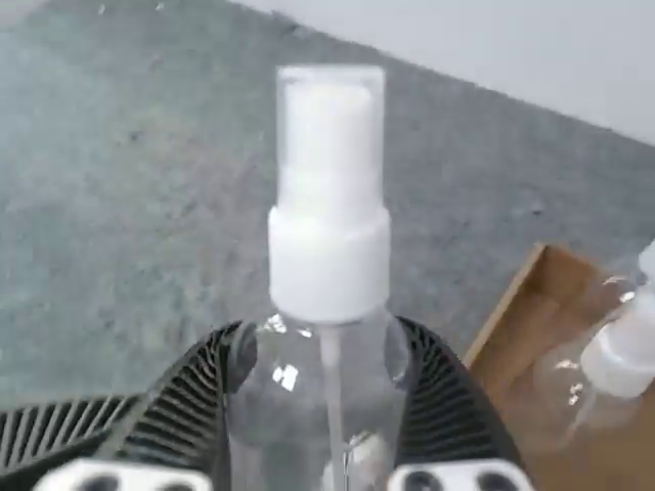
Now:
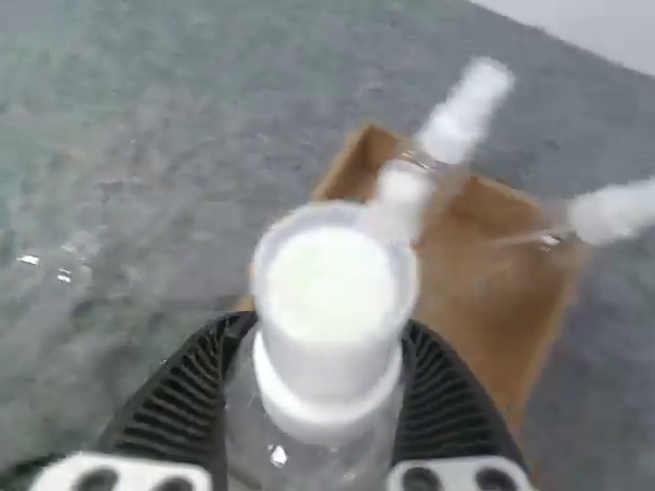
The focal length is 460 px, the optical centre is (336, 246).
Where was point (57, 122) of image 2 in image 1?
[235, 222]
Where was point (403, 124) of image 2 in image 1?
[564, 246]
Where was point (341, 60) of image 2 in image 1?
[496, 182]
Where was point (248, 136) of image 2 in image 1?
[404, 247]
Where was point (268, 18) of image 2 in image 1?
[426, 143]
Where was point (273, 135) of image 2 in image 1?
[429, 247]
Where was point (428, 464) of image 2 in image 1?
on the gripper
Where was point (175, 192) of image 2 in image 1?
hidden
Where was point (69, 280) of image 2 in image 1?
hidden
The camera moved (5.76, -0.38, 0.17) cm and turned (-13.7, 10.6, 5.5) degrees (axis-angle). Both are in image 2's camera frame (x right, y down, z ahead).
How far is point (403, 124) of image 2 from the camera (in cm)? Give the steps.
In image 1: (564, 246)
Lens distortion: small
Corrected for the turn = (564, 246) rotated by (13.7, -10.6, -5.5) degrees = (465, 120)
Disparity in x = 465 − 403 = 62 px
Pixels from centre = 465 − 336 = 129 px
Depth = (focal length × move right − pixels from centre × move ahead) / disparity = (460 × 5.76 − 129 × 0.17) / 62 = (2649.6 − 21.93) / 62 = 2627.67 / 62 = 42.4 cm
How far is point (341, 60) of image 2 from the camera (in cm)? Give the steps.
In image 1: (496, 182)
Lens distortion: small
Corrected for the turn = (496, 182) rotated by (13.7, -10.6, -5.5) degrees = (400, 58)
Disparity in x = 400 − 341 = 59 px
Pixels from centre = 400 − 336 = 64 px
Depth = (focal length × move right − pixels from centre × move ahead) / disparity = (460 × 5.76 − 64 × 0.17) / 59 = (2649.6 − 10.88) / 59 = 2638.72 / 59 = 44.7 cm
